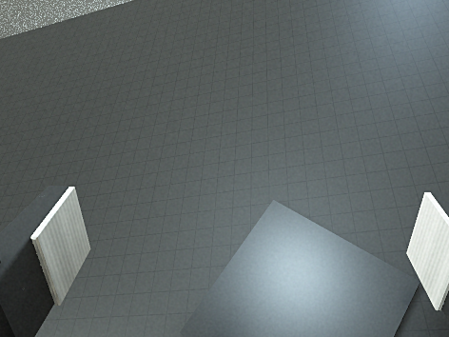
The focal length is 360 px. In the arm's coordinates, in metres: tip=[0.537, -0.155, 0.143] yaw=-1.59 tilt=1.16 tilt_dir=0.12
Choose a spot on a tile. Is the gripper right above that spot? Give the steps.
Tile: pixel (300, 300)
Going straight down, the gripper lands at: (288, 275)
Offset right in the picture: about 0.004 m
Offset up in the picture: about -0.010 m
Picture right, in the arm's axes = (cos(yaw), sin(yaw)) = (cos(-1.59), sin(-1.59)) = (-0.019, -1.000)
Picture up, in the arm's axes = (-sin(yaw), cos(yaw)) = (1.000, -0.019)
Move = offset right * picture right + offset up * picture up = 0.004 * (-0.019, -1.000) + (-0.010) * (1.000, -0.019) = (-0.010, -0.004) m
New position = tip + move = (0.537, -0.155) + (-0.010, -0.004) = (0.527, -0.159) m
Length of the move = sqrt((-0.010)^2 + (-0.004)^2) = 0.011 m
Lined up (within 0.02 m)? 0.011 < 0.02, so yes
